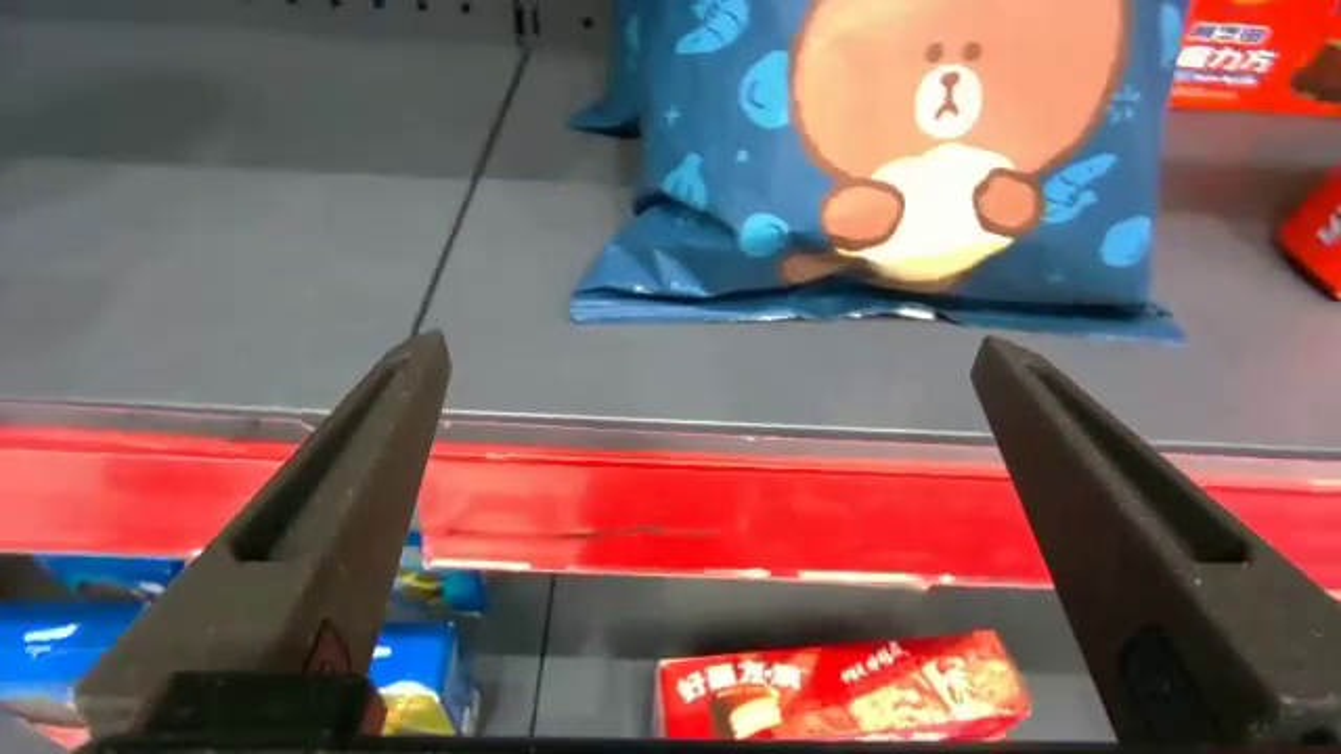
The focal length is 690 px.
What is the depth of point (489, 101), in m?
0.342
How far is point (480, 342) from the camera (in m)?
0.226
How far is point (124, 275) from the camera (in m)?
0.242
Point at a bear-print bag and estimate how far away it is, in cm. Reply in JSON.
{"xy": [902, 145], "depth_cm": 19.1}
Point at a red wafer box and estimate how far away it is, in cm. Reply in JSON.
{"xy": [918, 690], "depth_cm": 44.3}
